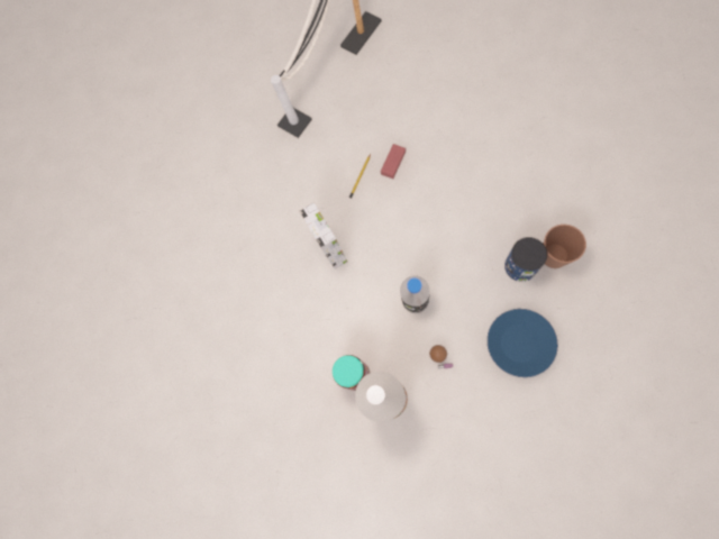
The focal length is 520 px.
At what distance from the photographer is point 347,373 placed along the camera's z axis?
1.045 metres

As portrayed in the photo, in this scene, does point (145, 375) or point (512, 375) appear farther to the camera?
point (145, 375)

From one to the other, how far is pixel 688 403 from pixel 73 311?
1426 millimetres

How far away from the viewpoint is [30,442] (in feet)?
4.021

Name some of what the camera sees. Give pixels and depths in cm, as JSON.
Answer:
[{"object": "cup", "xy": [564, 245], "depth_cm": 118.1}, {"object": "box", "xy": [324, 235], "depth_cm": 108.0}, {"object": "can", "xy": [526, 258], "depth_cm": 108.8}]

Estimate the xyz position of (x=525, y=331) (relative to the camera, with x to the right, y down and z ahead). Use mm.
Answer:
(367, 138, 1153)

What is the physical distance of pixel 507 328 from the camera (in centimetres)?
115.9

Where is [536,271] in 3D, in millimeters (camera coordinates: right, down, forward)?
(375, 4, 1101)

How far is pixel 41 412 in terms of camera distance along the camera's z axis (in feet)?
4.075

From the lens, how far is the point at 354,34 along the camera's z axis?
4.582ft

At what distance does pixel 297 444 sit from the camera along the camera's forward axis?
3.781 ft

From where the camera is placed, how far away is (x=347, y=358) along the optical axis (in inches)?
41.43

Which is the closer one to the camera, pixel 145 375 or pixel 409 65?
pixel 145 375

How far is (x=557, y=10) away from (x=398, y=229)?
28.61 inches

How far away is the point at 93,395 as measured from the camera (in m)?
1.237

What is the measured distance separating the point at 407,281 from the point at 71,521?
3.038 feet

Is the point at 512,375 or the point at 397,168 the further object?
the point at 397,168

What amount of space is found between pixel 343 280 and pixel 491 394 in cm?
42.3
